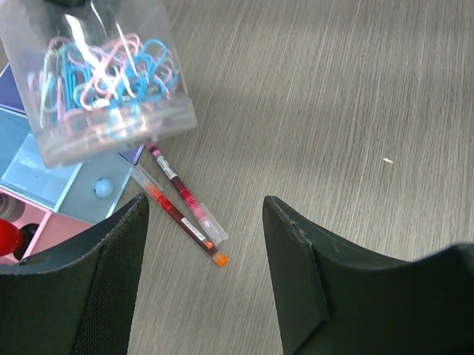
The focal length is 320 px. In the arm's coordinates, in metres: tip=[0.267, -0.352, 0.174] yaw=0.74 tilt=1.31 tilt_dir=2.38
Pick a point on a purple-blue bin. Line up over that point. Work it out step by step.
Purple-blue bin: at (2, 94)
Going straight down, the gripper lands at: (257, 251)
Offset right in the picture ≈ -0.271 m
Offset up in the picture ≈ 0.175 m
Picture right, in the arm's axes = (cos(yaw), sin(yaw)) = (cos(0.74), sin(0.74)) = (0.738, 0.674)
Picture up, in the arm's axes = (-sin(yaw), cos(yaw)) = (-0.674, 0.738)
Move = offset right * picture right + offset up * picture up = -0.271 * (0.738, 0.674) + 0.175 * (-0.674, 0.738) = (-0.318, -0.054) m
New position = tip + move = (0.267, -0.352) + (-0.318, -0.054) = (-0.051, -0.406) m
Length of the move = sqrt((-0.318)^2 + (-0.054)^2) = 0.323 m
Lined up to begin with (within 0.02 m)? 0.323 >= 0.02, so no
